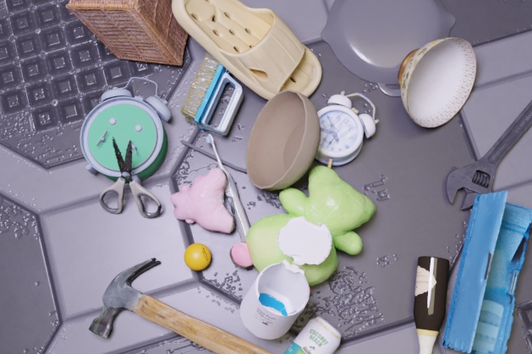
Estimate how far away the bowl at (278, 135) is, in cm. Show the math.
Edges: (282, 91), (282, 189)
True size across the view: about 14.4 cm
Apparent size = 189 - 91 = 98 px
Focal length: about 780 px
Distance from the camera = focal length * true size / apparent size = 780 * 14.4 / 98 = 114.6 cm
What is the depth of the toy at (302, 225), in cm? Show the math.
Edges: (336, 172), (255, 268)
True size across the view: about 18.1 cm
Apparent size = sqrt((336 - 255)^2 + (268 - 172)^2) = 126 px
Distance from the camera = focal length * true size / apparent size = 780 * 18.1 / 126 = 112.0 cm
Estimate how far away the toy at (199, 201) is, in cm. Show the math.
Edges: (214, 168), (214, 231)
True size across the view: about 9.5 cm
Apparent size = 231 - 168 = 63 px
Distance from the camera = focal length * true size / apparent size = 780 * 9.5 / 63 = 117.6 cm
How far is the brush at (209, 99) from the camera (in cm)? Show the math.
Edges: (227, 70), (201, 129)
True size across the view: about 10.1 cm
Apparent size = sqrt((227 - 201)^2 + (129 - 70)^2) = 64 px
Distance from the camera = focal length * true size / apparent size = 780 * 10.1 / 64 = 123.1 cm
